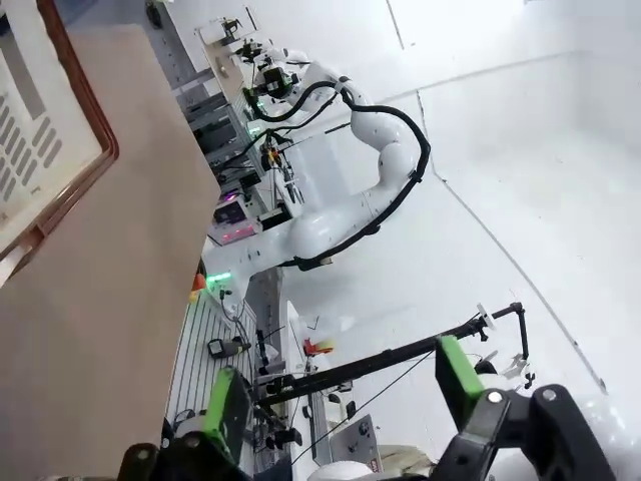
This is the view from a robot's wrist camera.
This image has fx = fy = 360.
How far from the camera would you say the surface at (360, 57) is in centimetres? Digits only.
309
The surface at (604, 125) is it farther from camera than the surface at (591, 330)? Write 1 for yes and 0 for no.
1
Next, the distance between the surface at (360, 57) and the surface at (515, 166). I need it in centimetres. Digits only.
188
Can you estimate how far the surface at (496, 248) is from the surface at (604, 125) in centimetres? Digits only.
209
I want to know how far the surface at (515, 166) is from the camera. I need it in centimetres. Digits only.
324
